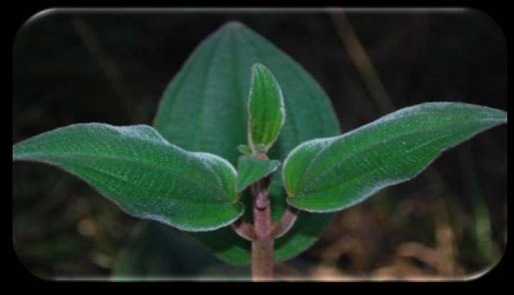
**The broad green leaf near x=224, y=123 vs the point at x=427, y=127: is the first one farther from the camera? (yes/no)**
yes

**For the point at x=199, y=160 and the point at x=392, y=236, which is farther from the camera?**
The point at x=392, y=236 is the farther one.

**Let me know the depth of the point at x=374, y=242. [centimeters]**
Around 65.3 cm.

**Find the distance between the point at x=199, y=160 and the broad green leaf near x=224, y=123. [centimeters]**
I'd say 7.0 cm.

